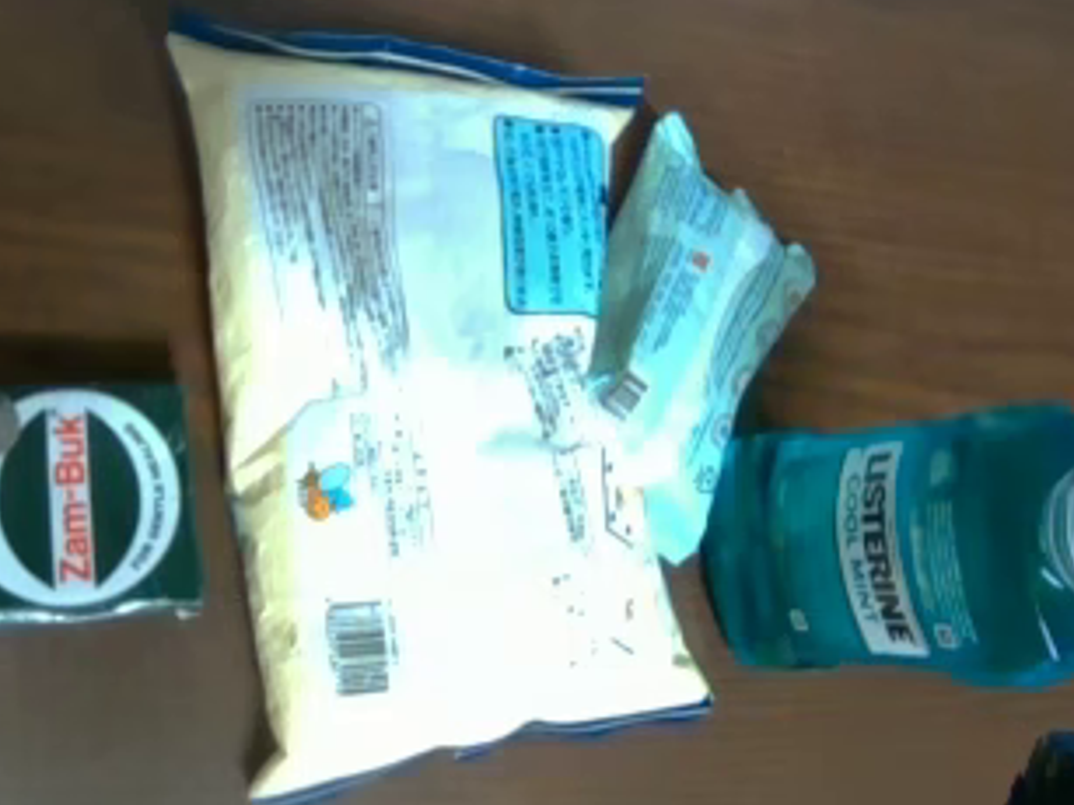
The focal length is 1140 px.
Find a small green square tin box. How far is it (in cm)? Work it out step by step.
Position in the image: (71, 453)
Endpoints: (69, 386), (76, 621)
Size in the image = √((76 − 69)² + (621 − 386)²) = 235 px
Physical size ≈ 6.0 cm
Depth = focal length × physical size / size in the image = 1140 × 6.0 / 235 = 29.1 cm
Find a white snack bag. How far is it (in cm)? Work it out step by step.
Position in the image: (404, 159)
Endpoints: (402, 44), (480, 743)
Size in the image = √((480 − 402)² + (743 − 44)²) = 703 px
Physical size ≈ 19.3 cm
Depth = focal length × physical size / size in the image = 1140 × 19.3 / 703 = 31.3 cm
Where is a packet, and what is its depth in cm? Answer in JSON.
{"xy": [708, 281], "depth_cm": 36.0}
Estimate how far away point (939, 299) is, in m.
0.44
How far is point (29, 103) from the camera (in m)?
0.33
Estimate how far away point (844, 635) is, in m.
0.32
